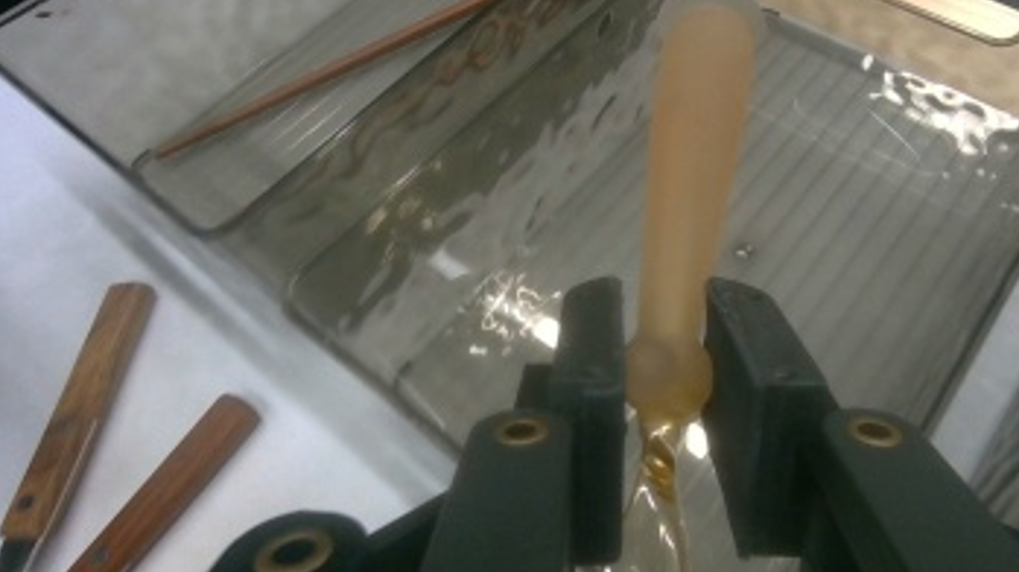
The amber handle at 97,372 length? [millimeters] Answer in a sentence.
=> The physical length of the amber handle at 97,372 comes to roughly 96mm.
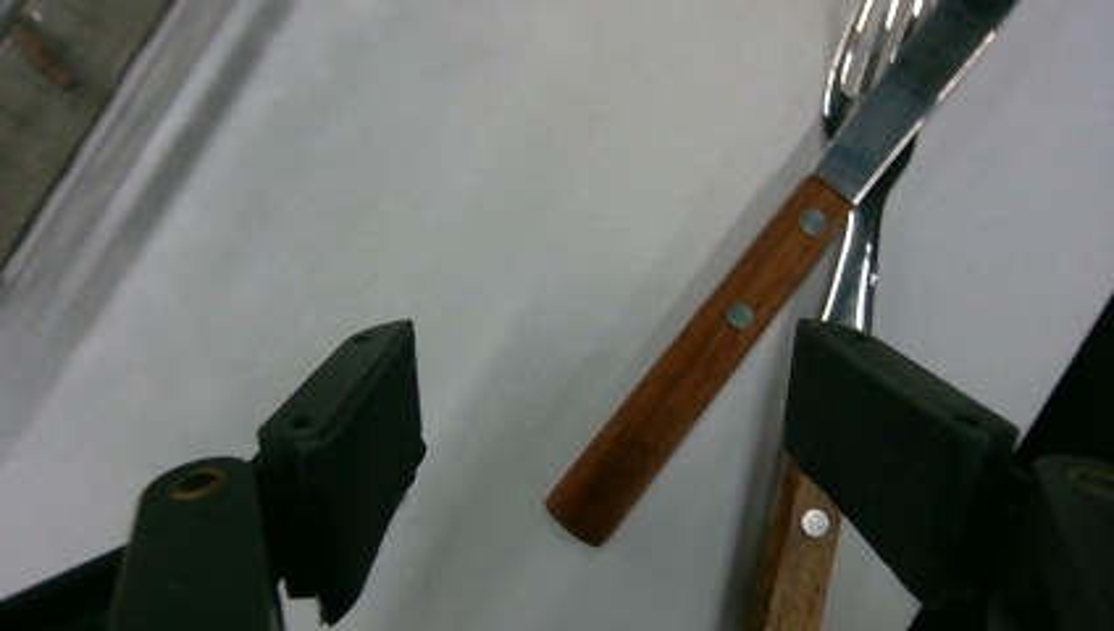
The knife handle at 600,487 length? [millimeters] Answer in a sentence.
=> The physical length of the knife handle at 600,487 comes to roughly 103mm.
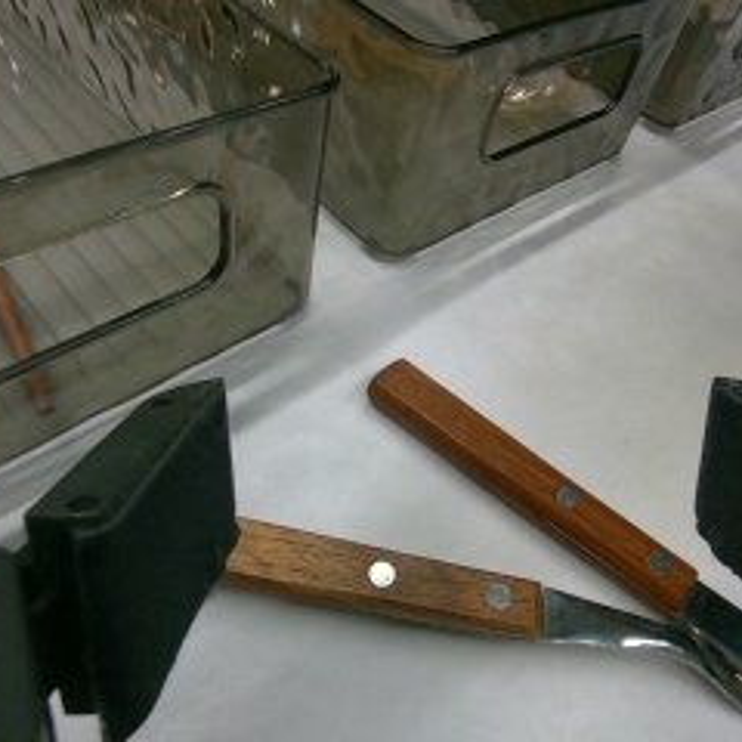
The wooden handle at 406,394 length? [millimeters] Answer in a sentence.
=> The physical length of the wooden handle at 406,394 comes to roughly 98mm.
